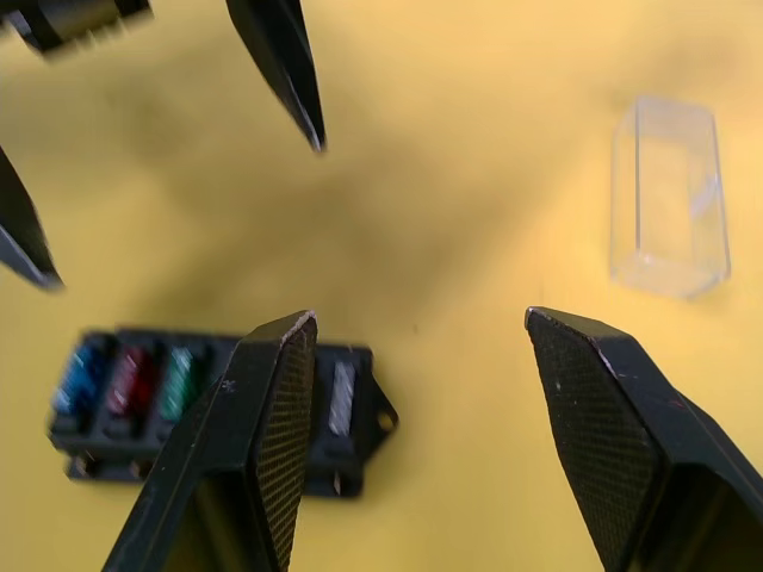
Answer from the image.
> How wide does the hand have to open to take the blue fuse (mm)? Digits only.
11
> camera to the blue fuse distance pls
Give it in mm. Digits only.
137
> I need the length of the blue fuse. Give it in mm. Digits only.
20
